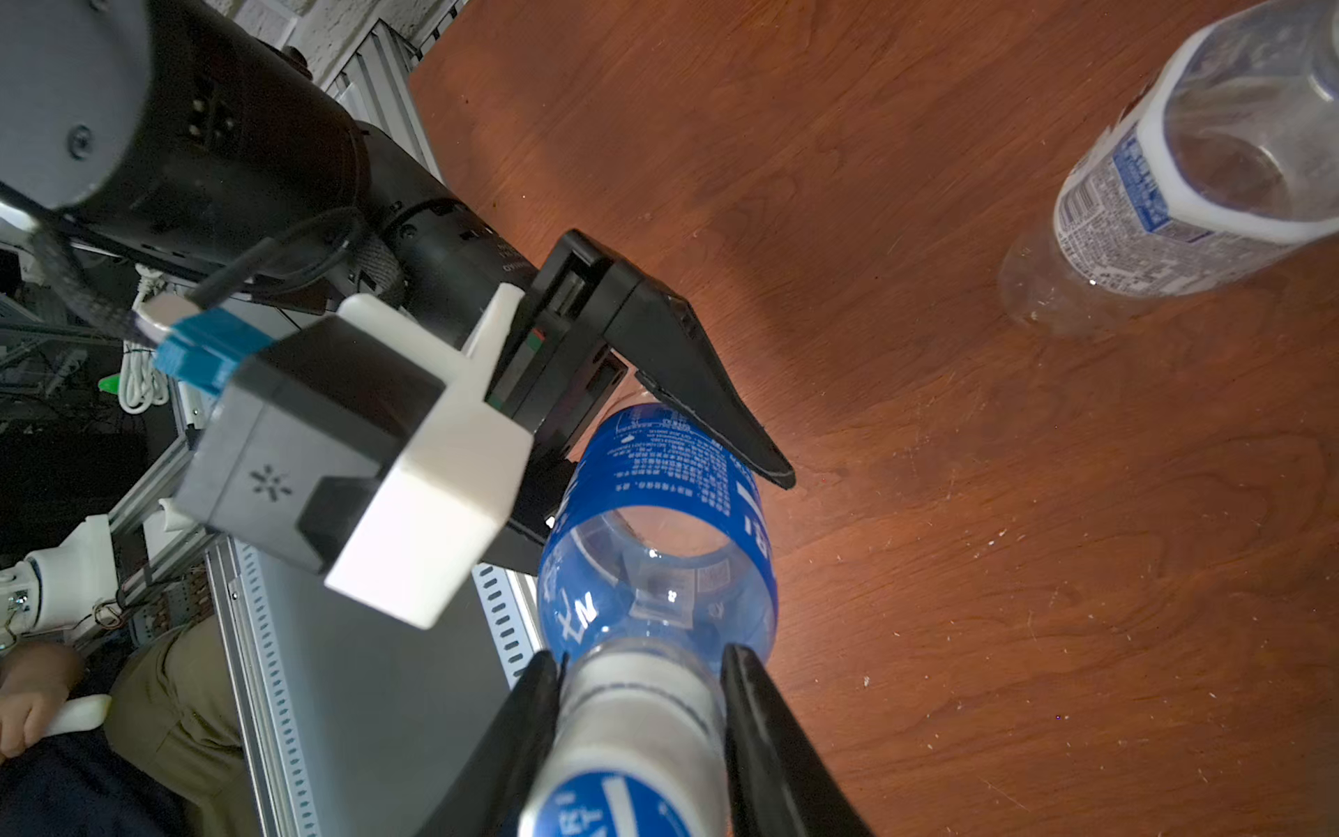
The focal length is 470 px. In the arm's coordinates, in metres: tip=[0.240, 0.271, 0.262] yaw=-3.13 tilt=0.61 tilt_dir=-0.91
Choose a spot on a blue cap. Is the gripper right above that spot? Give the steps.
Blue cap: pixel (597, 803)
Going straight down, the gripper lands at: (648, 678)
Gap right in the image ≈ 0.007 m (as if seen from straight overhead; perspective puts the point's pixel left of the landing spot)
Gap up in the image ≈ 0.002 m
Image right, in the arm's axes = (cos(yaw), sin(yaw)) = (cos(-3.13), sin(-3.13)) = (-1.000, -0.012)
Image up, in the arm's axes = (-sin(yaw), cos(yaw)) = (0.012, -1.000)
Move = gap right × image right + gap up × image up = 0.007 × (-1.000, -0.012) + 0.002 × (0.012, -1.000) = (-0.007, -0.002) m
Target = tip + move = (0.240, 0.271) + (-0.007, -0.002) = (0.233, 0.269) m
Length of the move = √((-0.007)² + (-0.002)²) = 0.007 m
Lined up (within 0.02 m)? 0.007 < 0.02, so yes
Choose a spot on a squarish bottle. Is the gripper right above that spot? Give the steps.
Squarish bottle: pixel (644, 754)
Going straight down, the gripper lands at: (648, 678)
Gap right in the image ≈ 0.011 m
Gap up in the image ≈ 0.005 m (as if seen from straight overhead; perspective puts the point's pixel below the landing spot)
Image right, in the arm's axes = (cos(yaw), sin(yaw)) = (cos(-3.13), sin(-3.13)) = (-1.000, -0.012)
Image up, in the arm's axes = (-sin(yaw), cos(yaw)) = (0.012, -1.000)
Move = gap right × image right + gap up × image up = 0.011 × (-1.000, -0.012) + 0.005 × (0.012, -1.000) = (-0.011, -0.005) m
Target = tip + move = (0.240, 0.271) + (-0.011, -0.005) = (0.229, 0.266) m
Length of the move = √((-0.011)² + (-0.005)²) = 0.012 m
Lined up (within 0.02 m)? 0.012 < 0.02, so yes
